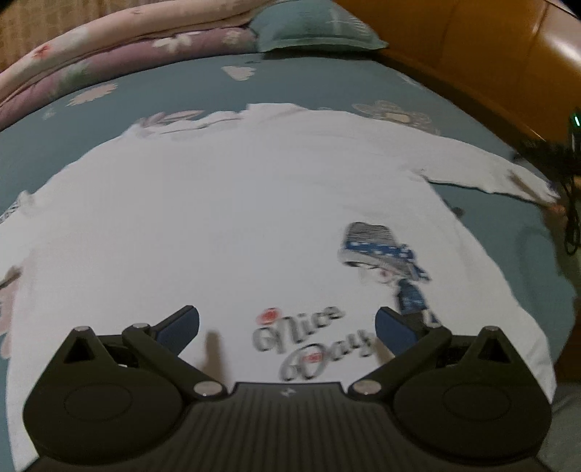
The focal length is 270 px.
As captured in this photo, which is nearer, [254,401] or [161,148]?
[254,401]

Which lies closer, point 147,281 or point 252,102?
point 147,281

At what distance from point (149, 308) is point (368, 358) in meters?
0.146

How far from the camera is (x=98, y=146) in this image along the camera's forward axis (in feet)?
0.926

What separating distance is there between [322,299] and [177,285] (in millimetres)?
100

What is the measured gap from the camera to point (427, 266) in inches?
7.91

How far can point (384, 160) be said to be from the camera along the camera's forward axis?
28.6 cm

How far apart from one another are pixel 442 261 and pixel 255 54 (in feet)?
2.408

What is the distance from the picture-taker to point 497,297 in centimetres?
18.2

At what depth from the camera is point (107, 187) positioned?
0.232 m

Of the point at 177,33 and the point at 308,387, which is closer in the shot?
the point at 308,387

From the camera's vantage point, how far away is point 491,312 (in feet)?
0.571

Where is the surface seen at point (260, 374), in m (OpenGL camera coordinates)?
(-0.016, -0.075, -0.142)

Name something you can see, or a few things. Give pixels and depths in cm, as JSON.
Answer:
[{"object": "white T-shirt", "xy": [225, 217], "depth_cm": 21.6}, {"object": "teal pillow", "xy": [312, 28], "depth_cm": 57.0}, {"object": "teal bedsheet", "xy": [174, 84], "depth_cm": 44.5}]

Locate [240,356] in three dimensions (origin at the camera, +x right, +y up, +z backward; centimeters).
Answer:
(-2.8, -6.7, -14.8)

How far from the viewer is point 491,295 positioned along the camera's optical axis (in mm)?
184

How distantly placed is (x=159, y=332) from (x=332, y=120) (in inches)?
13.45

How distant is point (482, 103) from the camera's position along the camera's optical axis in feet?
1.459
